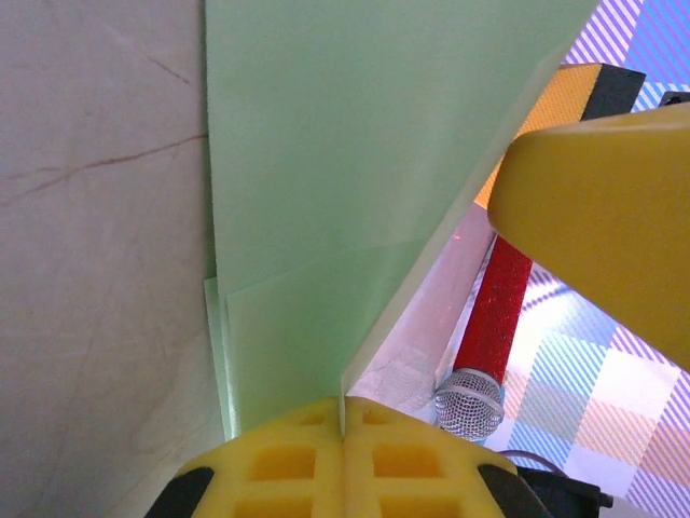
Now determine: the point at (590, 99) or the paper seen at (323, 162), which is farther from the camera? point at (590, 99)
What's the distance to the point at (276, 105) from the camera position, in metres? 0.067
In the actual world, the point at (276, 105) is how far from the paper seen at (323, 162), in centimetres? 1.2
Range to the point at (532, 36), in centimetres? 7.5
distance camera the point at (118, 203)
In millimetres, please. 54
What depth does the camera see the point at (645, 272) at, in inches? 2.1
